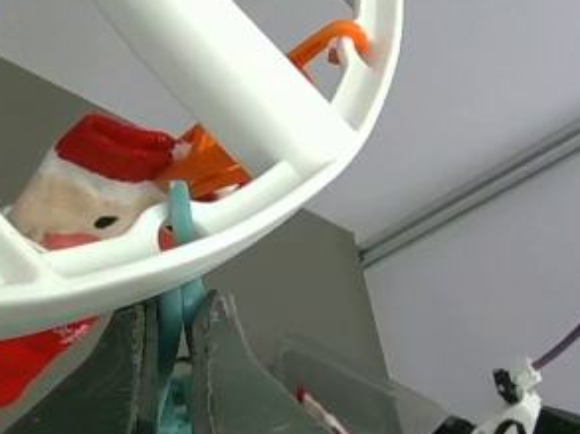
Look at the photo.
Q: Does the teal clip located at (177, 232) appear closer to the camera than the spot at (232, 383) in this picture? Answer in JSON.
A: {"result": false}
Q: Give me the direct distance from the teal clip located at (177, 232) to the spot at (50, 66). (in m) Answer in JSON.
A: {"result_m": 0.738}
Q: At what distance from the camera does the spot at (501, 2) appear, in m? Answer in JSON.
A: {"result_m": 0.860}
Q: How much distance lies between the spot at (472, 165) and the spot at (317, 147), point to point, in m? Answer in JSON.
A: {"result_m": 0.968}
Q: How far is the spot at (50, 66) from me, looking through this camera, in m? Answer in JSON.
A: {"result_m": 0.815}
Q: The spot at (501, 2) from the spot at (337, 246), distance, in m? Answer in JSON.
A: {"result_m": 0.418}
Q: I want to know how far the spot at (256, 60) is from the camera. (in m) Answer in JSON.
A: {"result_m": 0.159}
